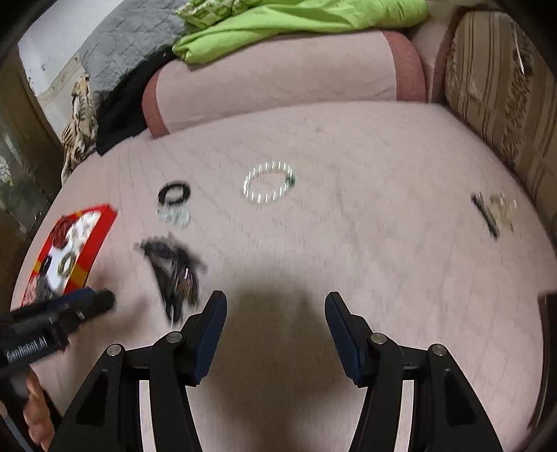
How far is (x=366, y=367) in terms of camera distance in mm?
61

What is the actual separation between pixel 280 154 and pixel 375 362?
0.290 m

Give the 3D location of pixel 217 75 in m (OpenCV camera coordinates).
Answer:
(-0.147, -0.375, 0.427)

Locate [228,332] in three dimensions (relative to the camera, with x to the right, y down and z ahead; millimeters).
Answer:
(-42, 88, 162)

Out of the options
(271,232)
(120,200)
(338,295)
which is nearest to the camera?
(338,295)

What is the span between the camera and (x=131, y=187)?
14.13 inches

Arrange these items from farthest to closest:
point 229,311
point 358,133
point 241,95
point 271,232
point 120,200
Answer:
point 241,95, point 120,200, point 358,133, point 271,232, point 229,311

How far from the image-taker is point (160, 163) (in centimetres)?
38.5

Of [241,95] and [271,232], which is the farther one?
[241,95]

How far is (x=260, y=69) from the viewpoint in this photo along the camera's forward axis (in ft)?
1.355

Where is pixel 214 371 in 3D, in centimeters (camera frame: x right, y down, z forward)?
(-5.1, 11.6, 14.0)

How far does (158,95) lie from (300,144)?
0.472 metres

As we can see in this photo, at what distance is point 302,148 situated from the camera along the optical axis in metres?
0.305

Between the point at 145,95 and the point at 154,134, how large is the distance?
13.6 centimetres

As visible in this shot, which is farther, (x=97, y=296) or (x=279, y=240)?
(x=279, y=240)

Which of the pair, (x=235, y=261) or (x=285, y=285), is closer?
(x=285, y=285)

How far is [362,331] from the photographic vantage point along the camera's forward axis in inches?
3.04

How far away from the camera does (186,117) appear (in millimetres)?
501

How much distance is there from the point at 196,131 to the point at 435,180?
485 mm

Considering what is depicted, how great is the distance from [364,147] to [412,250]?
0.575 feet

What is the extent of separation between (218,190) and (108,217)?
0.696ft

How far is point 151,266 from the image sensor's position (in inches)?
8.76

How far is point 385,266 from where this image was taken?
0.170 meters
